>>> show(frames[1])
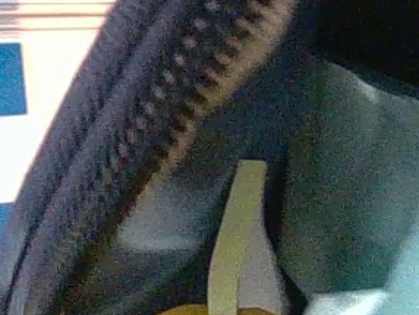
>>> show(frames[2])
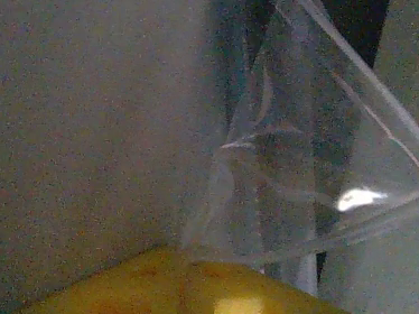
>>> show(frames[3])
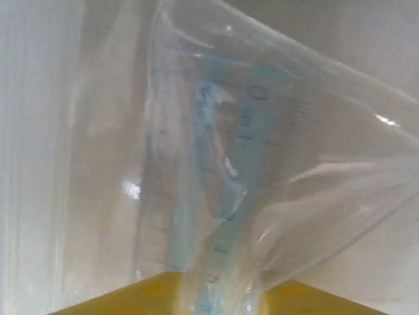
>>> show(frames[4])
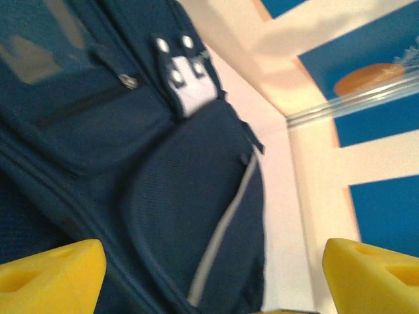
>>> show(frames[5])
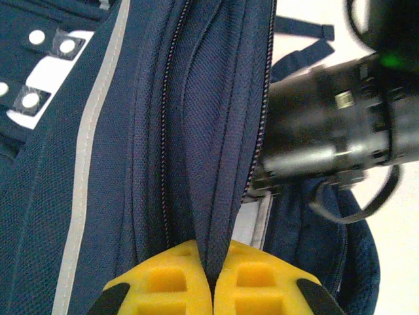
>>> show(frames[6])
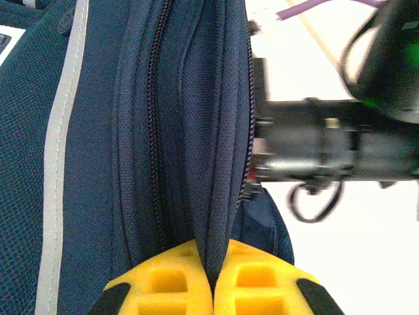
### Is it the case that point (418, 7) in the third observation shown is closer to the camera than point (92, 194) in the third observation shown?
Yep.

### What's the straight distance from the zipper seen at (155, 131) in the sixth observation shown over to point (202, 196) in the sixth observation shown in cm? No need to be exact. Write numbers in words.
Four centimetres.

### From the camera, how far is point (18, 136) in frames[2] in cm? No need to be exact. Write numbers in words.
Six centimetres.

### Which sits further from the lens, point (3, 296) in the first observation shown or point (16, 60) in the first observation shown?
Point (16, 60) in the first observation shown.

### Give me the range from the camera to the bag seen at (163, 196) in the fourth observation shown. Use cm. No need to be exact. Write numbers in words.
Twenty centimetres.

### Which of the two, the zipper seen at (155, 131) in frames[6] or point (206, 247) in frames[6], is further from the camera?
The zipper seen at (155, 131) in frames[6].

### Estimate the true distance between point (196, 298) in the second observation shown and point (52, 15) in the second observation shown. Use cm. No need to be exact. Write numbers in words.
Five centimetres.

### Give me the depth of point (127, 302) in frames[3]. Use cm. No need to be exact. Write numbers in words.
Seven centimetres.

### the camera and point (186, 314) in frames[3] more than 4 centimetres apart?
Yep.

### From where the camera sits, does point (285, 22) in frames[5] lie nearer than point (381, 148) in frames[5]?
Nope.

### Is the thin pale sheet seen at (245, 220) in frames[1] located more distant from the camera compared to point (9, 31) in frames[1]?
Nope.

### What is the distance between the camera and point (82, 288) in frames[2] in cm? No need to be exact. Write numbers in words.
Seven centimetres.

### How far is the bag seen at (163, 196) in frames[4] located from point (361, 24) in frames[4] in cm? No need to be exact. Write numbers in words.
Fifty-three centimetres.

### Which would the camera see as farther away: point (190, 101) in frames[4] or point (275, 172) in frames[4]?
Point (275, 172) in frames[4].

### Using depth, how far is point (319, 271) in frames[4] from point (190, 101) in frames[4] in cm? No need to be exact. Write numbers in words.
Sixty-four centimetres.

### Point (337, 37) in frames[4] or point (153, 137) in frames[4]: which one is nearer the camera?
Point (153, 137) in frames[4].

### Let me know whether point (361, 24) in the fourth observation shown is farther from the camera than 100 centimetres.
Nope.

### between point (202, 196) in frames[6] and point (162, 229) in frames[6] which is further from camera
Point (162, 229) in frames[6].

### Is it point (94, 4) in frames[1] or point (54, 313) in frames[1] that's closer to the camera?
Point (54, 313) in frames[1].

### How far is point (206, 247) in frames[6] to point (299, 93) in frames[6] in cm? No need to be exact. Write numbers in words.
Forty-six centimetres.

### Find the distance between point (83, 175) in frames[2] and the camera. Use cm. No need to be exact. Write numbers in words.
Eight centimetres.

